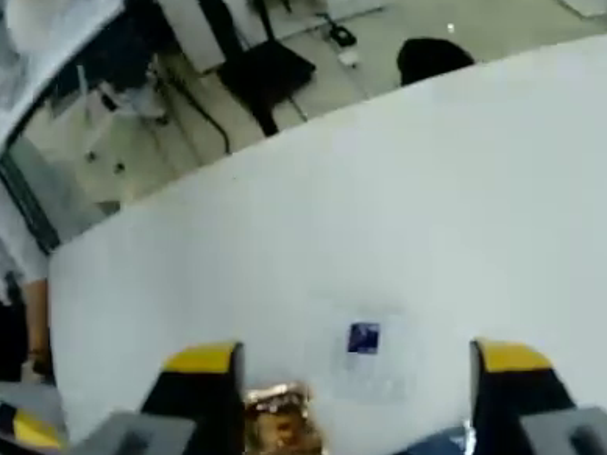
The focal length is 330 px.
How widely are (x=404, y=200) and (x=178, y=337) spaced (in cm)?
22.4

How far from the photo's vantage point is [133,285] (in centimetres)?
28.6

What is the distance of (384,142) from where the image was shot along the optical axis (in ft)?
0.933

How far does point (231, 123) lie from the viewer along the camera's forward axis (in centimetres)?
143.5

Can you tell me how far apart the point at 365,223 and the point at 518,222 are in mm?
128

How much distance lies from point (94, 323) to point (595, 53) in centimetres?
71.6

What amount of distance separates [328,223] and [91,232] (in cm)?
28.3

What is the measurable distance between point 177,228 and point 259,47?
154.0cm

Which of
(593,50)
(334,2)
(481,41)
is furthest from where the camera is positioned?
(334,2)

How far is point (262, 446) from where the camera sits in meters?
0.202

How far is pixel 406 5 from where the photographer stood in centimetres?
158.1

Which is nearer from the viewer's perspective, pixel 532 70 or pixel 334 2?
pixel 532 70

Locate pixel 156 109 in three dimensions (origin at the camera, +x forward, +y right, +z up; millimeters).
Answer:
(1501, -785, 583)

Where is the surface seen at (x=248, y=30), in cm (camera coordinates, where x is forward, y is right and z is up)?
(146.9, -32.5, 101.2)

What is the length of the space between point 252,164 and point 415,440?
0.273 meters

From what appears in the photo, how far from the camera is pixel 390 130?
0.949 ft

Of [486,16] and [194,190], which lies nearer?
[194,190]

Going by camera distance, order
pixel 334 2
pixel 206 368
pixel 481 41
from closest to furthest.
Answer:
pixel 206 368, pixel 481 41, pixel 334 2

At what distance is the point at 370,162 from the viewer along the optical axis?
0.915 feet

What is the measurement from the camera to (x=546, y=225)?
0.214 metres

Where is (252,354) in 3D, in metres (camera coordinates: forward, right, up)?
(0.235, -0.042, -0.097)

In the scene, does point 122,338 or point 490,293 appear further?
point 122,338

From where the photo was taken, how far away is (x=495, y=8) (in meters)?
1.435
